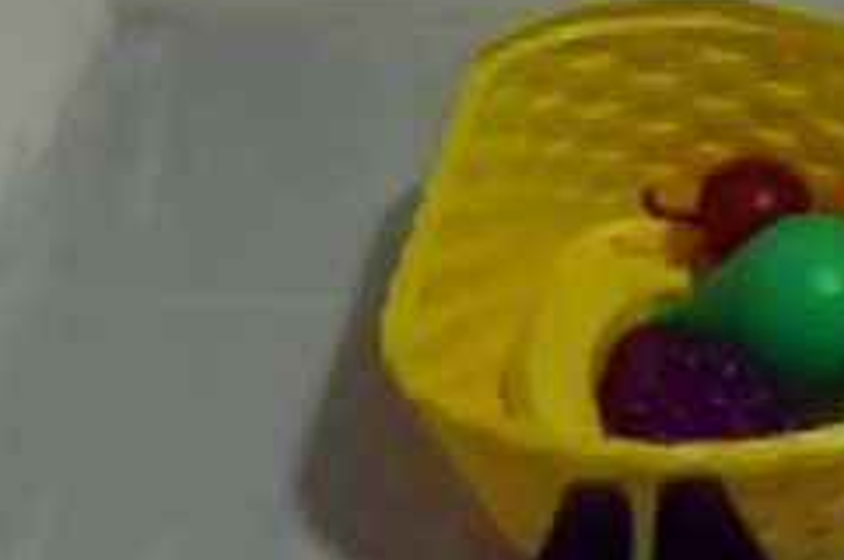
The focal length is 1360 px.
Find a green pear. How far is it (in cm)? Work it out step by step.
Position in the image: (800, 299)
Opposite edges: (756, 354), (834, 213)
Size in pixels = √((834 − 756)² + (354 − 213)²) = 161 px
Physical size ≈ 6.2 cm
Depth = focal length × physical size / size in pixels = 1360 × 6.2 / 161 = 52.4 cm
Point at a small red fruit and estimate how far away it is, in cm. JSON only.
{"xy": [754, 197], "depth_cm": 56.1}
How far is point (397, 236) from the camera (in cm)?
61.4
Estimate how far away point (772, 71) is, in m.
0.563
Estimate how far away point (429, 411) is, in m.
0.397
